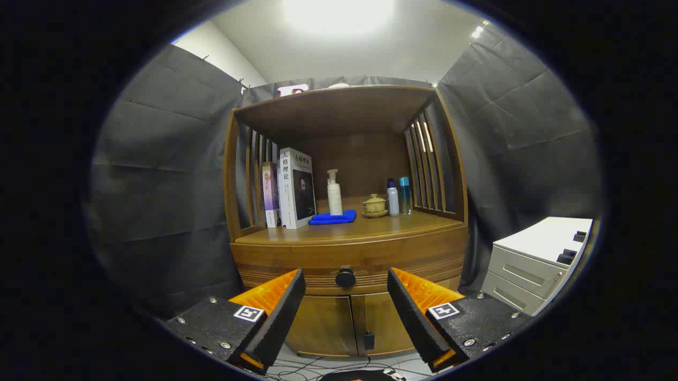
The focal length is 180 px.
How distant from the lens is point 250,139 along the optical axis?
443 millimetres

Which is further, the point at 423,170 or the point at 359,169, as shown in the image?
the point at 359,169

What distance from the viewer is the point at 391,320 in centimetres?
26.8

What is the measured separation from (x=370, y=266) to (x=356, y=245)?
55 millimetres

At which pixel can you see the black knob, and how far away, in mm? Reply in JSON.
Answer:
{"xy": [345, 277], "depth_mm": 267}

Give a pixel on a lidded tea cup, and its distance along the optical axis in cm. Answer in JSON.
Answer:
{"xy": [374, 204], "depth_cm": 52.2}

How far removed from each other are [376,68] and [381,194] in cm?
156.4

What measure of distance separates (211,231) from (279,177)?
0.629 m

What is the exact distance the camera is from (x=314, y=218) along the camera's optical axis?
518 mm

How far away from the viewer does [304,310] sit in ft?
0.941

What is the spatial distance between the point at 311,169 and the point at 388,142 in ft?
1.047

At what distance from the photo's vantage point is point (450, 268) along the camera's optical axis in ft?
0.898

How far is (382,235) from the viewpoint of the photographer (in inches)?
12.26

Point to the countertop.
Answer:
(370, 226)

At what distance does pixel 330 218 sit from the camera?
505mm

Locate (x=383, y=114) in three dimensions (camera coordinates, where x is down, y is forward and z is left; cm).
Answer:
(-26.3, 46.7, -13.1)

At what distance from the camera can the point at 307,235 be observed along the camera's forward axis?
1.237ft

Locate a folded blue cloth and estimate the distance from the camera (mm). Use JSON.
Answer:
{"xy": [330, 219], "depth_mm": 503}

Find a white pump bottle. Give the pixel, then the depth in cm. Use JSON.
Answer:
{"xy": [334, 192], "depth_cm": 55.0}

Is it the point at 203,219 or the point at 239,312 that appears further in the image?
the point at 203,219

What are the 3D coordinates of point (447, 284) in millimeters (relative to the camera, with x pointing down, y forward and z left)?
(231, 270, -235)

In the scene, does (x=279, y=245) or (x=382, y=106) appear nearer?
(x=279, y=245)
